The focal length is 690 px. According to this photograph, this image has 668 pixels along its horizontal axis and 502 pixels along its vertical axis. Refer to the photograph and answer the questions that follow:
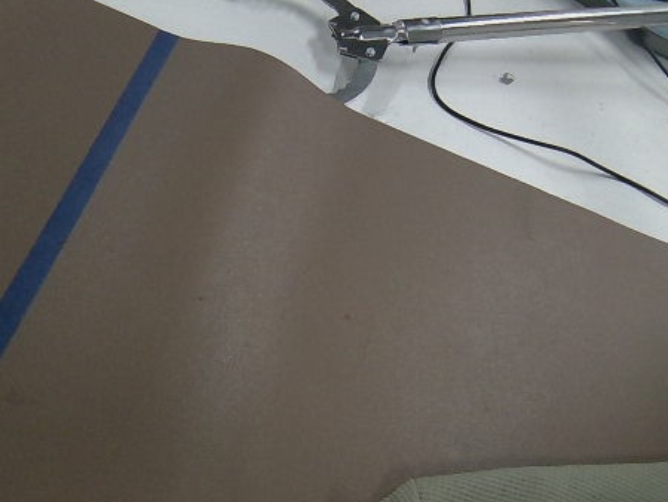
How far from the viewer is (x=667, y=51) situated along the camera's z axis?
0.665m

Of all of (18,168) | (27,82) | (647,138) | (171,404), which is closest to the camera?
(171,404)

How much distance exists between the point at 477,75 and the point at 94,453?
1.465 ft

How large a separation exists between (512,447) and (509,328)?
0.056 meters

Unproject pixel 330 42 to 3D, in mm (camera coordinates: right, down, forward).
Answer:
(-3, -156, 529)

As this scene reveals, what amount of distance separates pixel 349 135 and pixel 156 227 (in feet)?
0.363

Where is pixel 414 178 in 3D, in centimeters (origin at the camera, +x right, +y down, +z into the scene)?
(4.0, -3.5, 34.1)

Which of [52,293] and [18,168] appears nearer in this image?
[52,293]

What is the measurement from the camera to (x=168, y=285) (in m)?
0.270

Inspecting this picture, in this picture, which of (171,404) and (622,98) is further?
(622,98)

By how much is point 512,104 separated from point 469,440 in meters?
0.360

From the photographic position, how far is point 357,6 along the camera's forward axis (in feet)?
1.744

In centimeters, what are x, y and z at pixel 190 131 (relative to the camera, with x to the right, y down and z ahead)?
(-6.4, -5.3, 31.2)

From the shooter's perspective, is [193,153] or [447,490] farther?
[193,153]

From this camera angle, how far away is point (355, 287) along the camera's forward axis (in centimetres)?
29.8

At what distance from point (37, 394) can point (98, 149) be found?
0.109m

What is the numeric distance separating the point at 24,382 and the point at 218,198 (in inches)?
4.30

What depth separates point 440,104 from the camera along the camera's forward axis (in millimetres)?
537

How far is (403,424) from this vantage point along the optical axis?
270 millimetres

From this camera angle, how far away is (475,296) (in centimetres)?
31.5

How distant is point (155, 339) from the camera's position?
256 millimetres

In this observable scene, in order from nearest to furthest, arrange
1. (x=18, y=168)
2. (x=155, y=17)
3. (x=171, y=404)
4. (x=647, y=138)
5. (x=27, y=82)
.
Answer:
(x=171, y=404)
(x=18, y=168)
(x=27, y=82)
(x=155, y=17)
(x=647, y=138)

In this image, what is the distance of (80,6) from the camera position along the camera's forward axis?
0.331 meters
